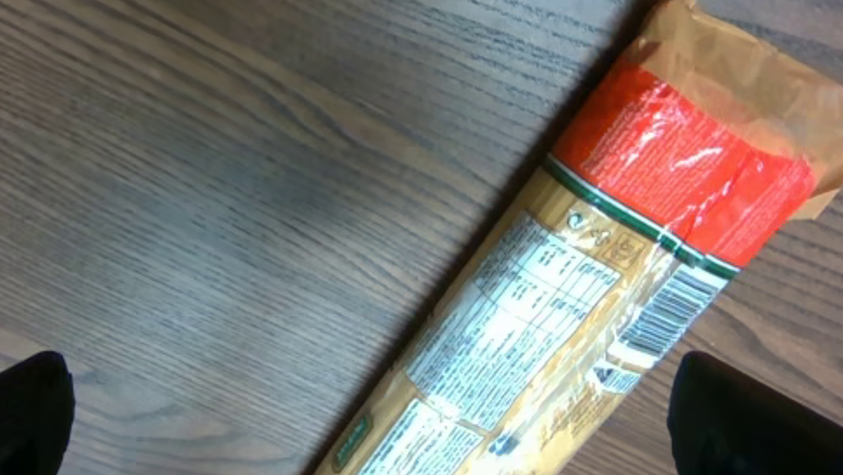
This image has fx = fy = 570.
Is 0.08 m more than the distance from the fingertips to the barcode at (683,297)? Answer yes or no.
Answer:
no
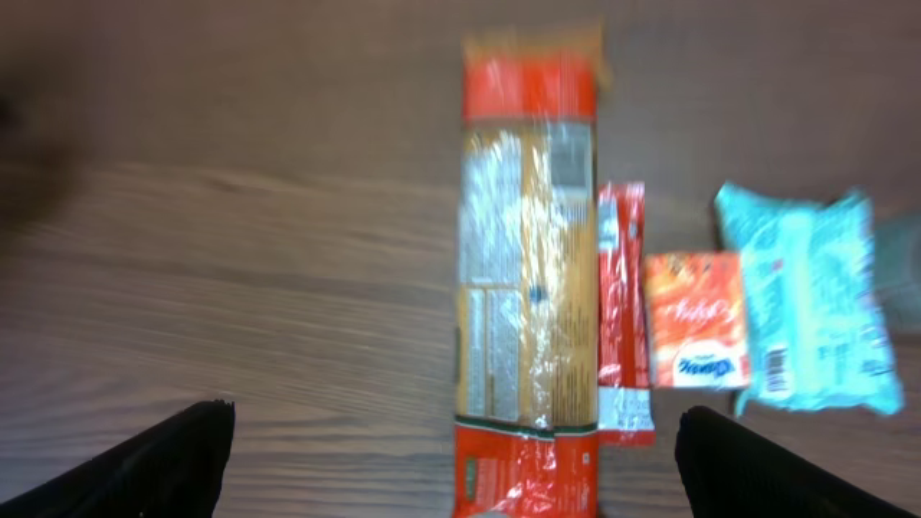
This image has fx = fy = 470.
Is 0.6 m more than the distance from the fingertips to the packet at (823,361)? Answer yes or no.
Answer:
yes
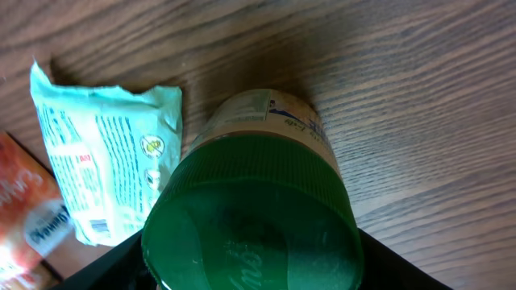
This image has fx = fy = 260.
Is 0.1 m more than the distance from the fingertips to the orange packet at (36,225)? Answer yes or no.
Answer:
no
